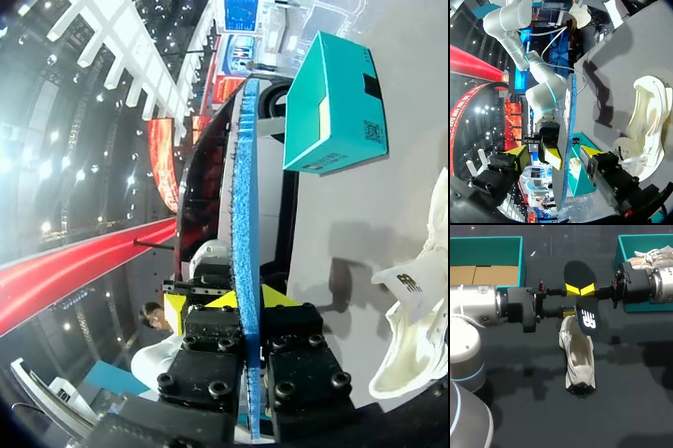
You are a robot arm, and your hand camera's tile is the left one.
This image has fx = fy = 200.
Distance from point (x=202, y=230) to the insole @ (x=244, y=187)? Reply in plain English.
Between the insole @ (x=244, y=187) and point (x=202, y=230), the distance is 8.8 feet.
For this image, determine the depth of the insole @ (x=244, y=187). Reply in plain English.
Seen from the camera, the insole @ (x=244, y=187) lies at a depth of 0.2 feet.
Say how far point (x=105, y=300) is from point (x=150, y=163). Reply in plain English.
Point (x=150, y=163) lies at a distance from point (x=105, y=300) of about 15.1 feet.
Estimate the true distance between point (x=367, y=213) and point (x=174, y=72). Reply in plain English.
Point (x=367, y=213) and point (x=174, y=72) are 24.7 feet apart.
Along the viewing direction, how far away is point (x=324, y=259)? Reply in plain English.
The camera's distance to point (x=324, y=259) comes out to 1.8 feet.
What's the range from the camera to point (x=174, y=72)? Reply in plain English.
Point (x=174, y=72) has a depth from the camera of 17.4 feet.
Distance of point (x=324, y=259) relative to point (x=91, y=163)? Reply in plain English.
A straight line from point (x=91, y=163) to point (x=324, y=259) would be 18.6 feet long.
Could you estimate how far point (x=202, y=230) is from the camera? Reply in plain English.
Point (x=202, y=230) is at a depth of 9.0 feet.
